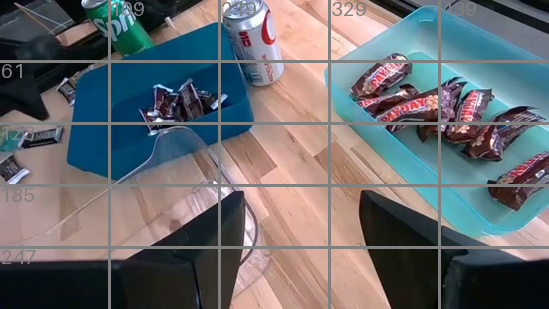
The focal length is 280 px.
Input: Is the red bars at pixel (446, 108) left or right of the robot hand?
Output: Right
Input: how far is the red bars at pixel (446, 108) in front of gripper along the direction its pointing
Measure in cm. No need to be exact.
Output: 21cm
